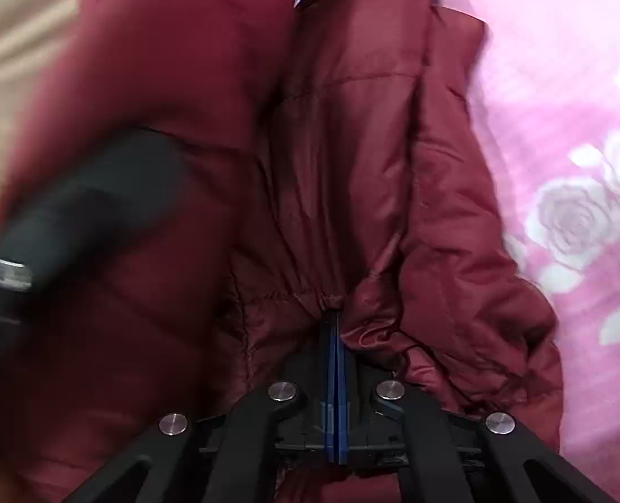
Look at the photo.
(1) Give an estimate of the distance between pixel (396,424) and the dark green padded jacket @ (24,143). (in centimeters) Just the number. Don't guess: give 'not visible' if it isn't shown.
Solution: not visible
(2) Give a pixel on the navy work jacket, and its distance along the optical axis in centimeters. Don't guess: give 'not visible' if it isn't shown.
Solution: not visible
